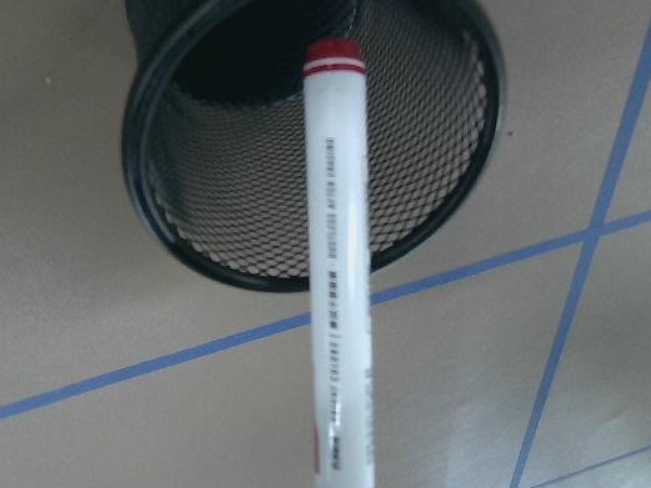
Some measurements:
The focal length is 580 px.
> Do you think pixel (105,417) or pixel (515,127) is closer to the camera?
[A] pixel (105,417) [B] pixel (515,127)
[B] pixel (515,127)
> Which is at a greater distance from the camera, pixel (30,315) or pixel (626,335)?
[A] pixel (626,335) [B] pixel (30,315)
[A] pixel (626,335)
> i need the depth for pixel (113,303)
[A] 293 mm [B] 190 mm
[A] 293 mm
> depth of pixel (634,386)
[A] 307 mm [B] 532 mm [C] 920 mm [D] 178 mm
[B] 532 mm
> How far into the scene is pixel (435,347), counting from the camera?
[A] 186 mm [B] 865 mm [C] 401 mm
[C] 401 mm
